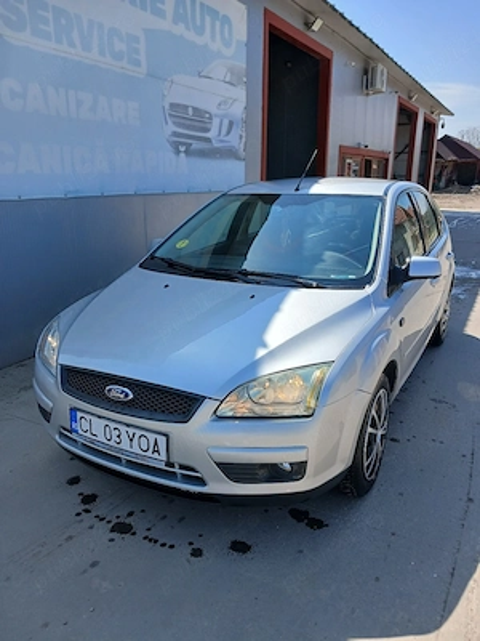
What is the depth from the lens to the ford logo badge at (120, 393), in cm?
203.1
